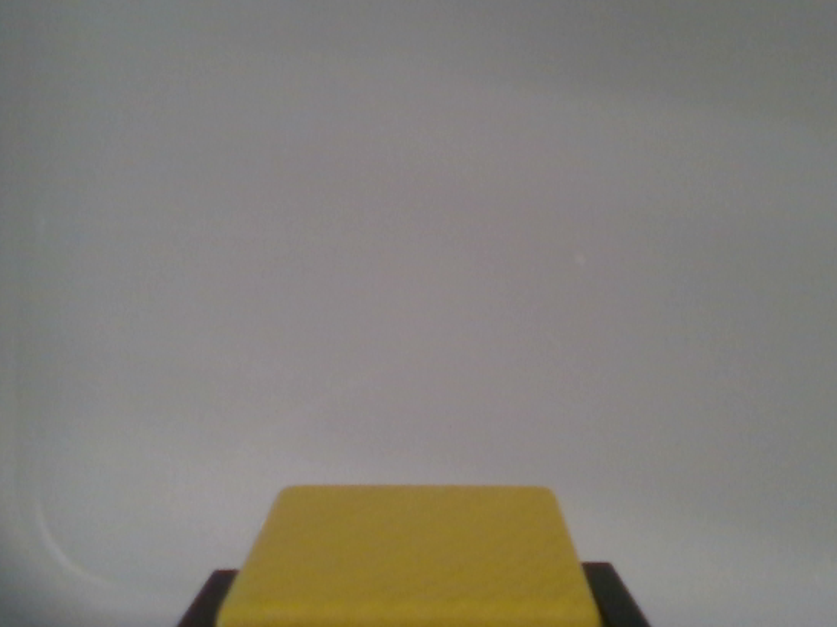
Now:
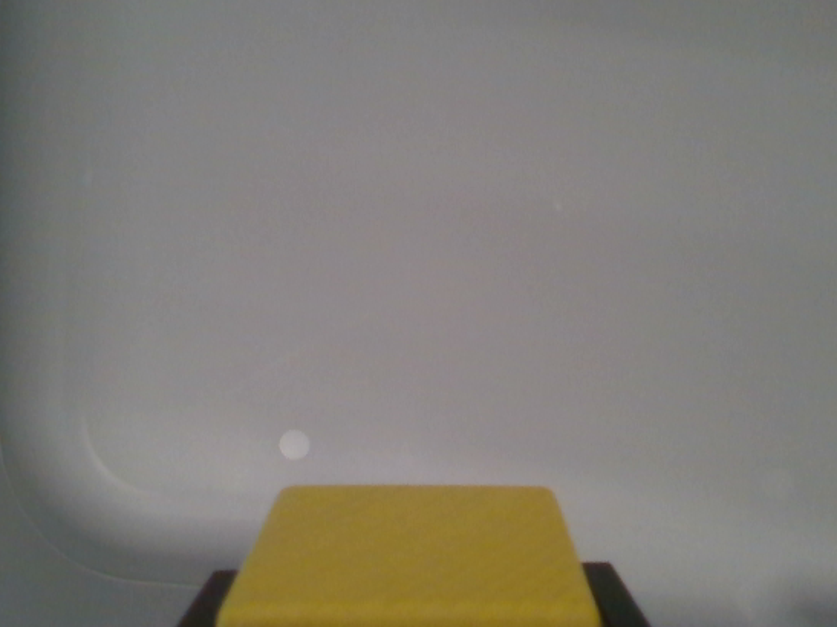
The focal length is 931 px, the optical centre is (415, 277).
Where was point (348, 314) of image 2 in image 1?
[338, 380]
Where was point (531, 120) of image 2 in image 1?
[550, 159]
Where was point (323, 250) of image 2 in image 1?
[310, 307]
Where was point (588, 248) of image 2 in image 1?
[615, 307]
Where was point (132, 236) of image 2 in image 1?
[90, 291]
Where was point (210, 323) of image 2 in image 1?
[180, 390]
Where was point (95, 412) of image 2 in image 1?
[49, 491]
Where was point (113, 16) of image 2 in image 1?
[68, 39]
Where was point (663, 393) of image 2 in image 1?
[702, 475]
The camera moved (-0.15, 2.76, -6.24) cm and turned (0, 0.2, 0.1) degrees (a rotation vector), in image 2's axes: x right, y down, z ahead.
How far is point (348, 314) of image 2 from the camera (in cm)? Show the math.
Match in image 1: (338, 380)
Lens distortion: small
With the camera's turn undone = (338, 380) rotated by (0, -0.2, -0.1) degrees = (335, 380)
Shift in y = 380 - 314 = 66 px
Pixels from centre = 380 - 277 = 103 px
Depth = (focal length * move down - pixels from centre * move ahead) / shift = (931 * 2.76 - 103 * (-6.24)) / 66 = (2569.56 - (-642.72)) / 66 = 3212.28 / 66 = 48.7 cm
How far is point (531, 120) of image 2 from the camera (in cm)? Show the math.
Match in image 1: (550, 159)
Lens distortion: small
With the camera's turn undone = (550, 159) rotated by (0, -0.2, -0.1) degrees = (546, 159)
Shift in y = 159 - 120 = 39 px
Pixels from centre = 159 - 277 = -118 px
Depth = (focal length * move down - pixels from centre * move ahead) / shift = (931 * 2.76 - (-118) * (-6.24)) / 39 = (2569.56 - 736.32) / 39 = 1833.24 / 39 = 47.0 cm
